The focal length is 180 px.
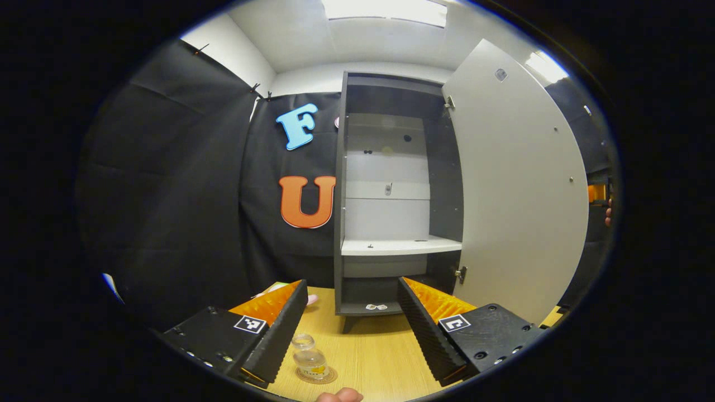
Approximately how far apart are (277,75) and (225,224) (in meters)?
1.645

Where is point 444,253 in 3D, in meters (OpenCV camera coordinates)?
(0.292, 0.192, 0.519)

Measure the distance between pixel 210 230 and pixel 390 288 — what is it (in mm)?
827

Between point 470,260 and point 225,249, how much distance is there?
99.8 cm

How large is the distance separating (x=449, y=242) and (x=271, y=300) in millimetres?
493

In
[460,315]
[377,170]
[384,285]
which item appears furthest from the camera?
[377,170]

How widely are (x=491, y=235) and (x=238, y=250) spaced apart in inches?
41.05

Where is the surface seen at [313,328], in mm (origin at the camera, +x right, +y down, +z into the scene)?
(-137, 462, 431)

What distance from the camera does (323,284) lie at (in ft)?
2.690

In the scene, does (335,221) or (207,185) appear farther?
(207,185)

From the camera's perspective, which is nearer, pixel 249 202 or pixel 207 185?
pixel 207 185

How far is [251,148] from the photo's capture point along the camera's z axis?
2.829 feet

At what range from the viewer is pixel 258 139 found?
873mm

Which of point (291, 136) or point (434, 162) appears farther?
point (291, 136)

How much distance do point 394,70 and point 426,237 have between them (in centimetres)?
160.5

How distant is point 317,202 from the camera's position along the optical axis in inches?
33.57

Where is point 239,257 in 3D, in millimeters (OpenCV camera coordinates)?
(-614, 329, 757)

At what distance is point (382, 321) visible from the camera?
0.480 metres

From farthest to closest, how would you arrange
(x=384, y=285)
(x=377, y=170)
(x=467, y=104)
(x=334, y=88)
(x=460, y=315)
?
(x=334, y=88)
(x=377, y=170)
(x=384, y=285)
(x=467, y=104)
(x=460, y=315)

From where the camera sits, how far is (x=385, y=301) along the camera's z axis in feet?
1.453

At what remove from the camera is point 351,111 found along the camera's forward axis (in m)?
0.692

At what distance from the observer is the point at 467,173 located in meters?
0.413

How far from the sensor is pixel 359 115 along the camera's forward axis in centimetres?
72.1
